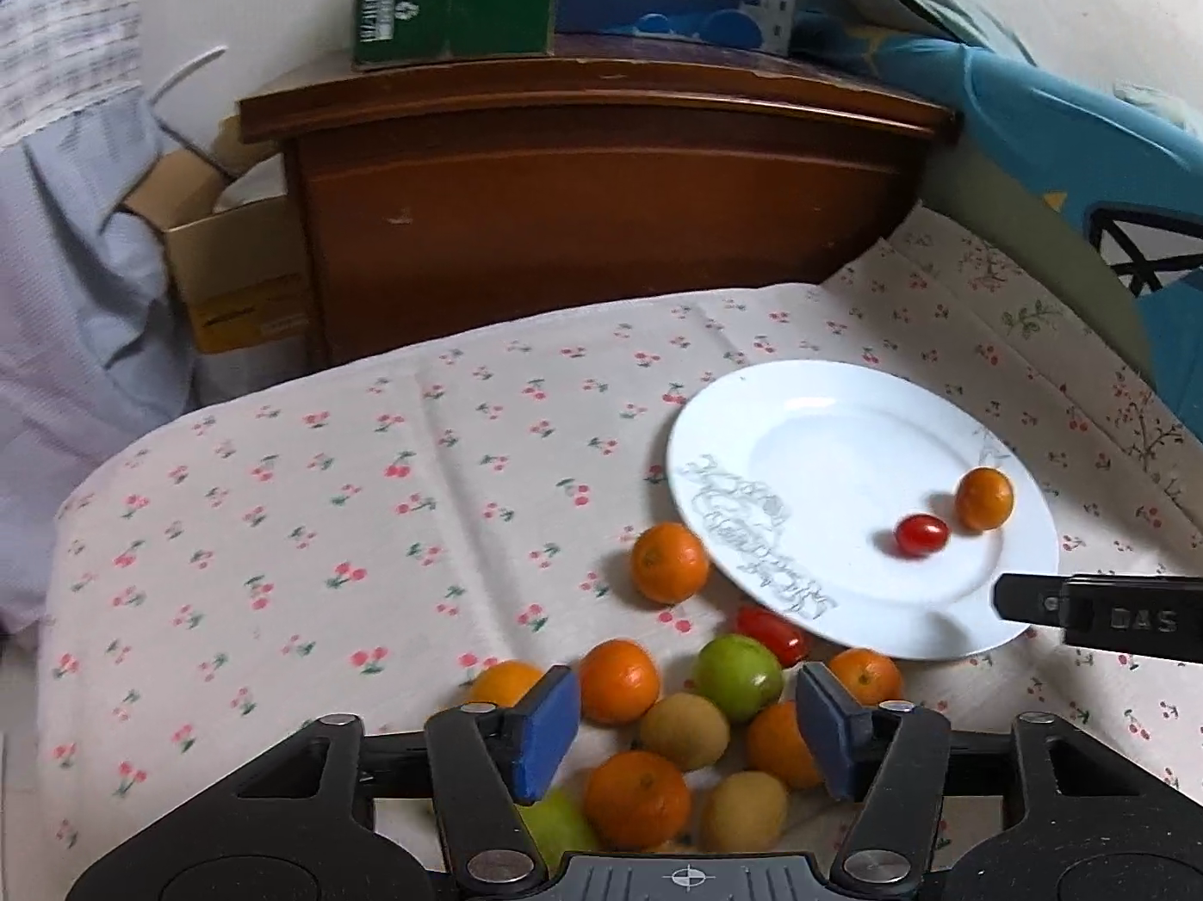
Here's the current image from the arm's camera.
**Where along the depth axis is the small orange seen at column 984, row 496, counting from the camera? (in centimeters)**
28.9 centimeters

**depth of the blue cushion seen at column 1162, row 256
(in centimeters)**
27.3 centimeters

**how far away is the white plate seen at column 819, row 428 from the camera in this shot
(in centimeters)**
34.2 centimeters

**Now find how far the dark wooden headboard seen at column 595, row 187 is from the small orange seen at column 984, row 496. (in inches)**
11.7 inches

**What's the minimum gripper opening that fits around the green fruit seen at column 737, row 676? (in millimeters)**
30 millimeters

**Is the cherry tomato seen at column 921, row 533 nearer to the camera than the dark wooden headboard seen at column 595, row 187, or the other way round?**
The cherry tomato

